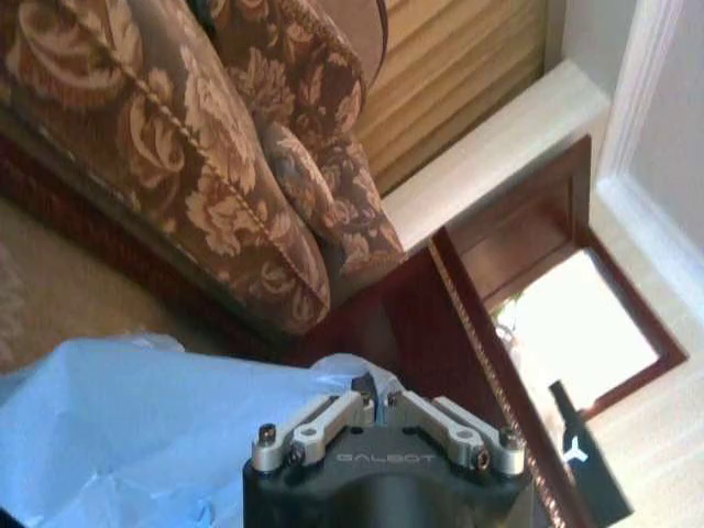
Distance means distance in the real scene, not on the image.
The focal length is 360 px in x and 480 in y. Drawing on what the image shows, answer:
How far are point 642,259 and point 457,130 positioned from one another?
1744mm

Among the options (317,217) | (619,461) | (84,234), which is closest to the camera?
(84,234)

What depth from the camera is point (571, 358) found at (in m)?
2.749

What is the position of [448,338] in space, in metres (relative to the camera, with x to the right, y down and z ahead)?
(0.168, 0.097, 0.653)

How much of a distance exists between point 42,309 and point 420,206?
260.3cm

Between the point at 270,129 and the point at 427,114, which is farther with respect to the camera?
the point at 427,114

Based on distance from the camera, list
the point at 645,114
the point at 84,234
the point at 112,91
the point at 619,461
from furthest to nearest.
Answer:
the point at 645,114, the point at 619,461, the point at 84,234, the point at 112,91

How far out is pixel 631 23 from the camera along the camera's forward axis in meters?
2.265

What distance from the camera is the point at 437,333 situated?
0.664 metres

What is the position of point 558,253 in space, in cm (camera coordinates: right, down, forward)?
(172.2, -8.8, 304.0)

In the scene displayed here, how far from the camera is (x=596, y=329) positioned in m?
2.757

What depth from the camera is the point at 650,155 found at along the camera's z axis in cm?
275.4

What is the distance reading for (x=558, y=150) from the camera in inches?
103.24

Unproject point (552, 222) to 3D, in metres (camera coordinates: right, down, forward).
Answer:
(1.557, -0.265, 2.826)

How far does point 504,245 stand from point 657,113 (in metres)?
1.264

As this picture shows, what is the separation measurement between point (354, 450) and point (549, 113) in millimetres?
3237

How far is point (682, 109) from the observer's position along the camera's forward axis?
7.799ft

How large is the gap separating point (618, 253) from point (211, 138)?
3254mm

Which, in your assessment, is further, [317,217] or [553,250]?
[553,250]

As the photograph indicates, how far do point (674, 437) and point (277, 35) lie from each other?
2955 mm

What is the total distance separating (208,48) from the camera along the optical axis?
1.079m

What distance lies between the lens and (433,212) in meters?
2.968

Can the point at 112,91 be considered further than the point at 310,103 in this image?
No
